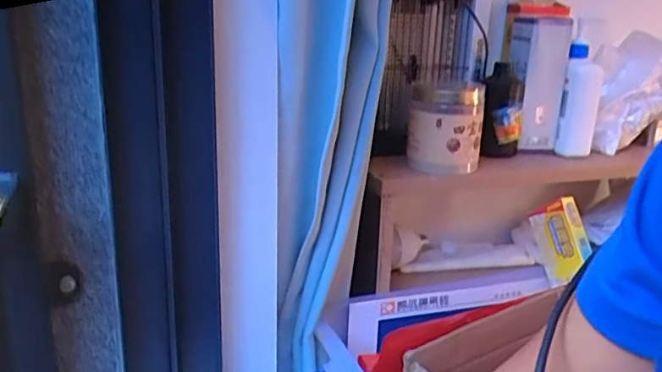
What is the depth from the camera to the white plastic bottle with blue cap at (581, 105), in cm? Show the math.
Edges: (588, 43), (570, 157)
Real size across the line of sight ≈ 16.1 cm
Apparent size = √((588 − 570)² + (157 − 43)²) = 115 px
Focal length ≈ 590 px
Distance = focal length × real size / apparent size = 590 × 16.1 / 115 = 82.6 cm
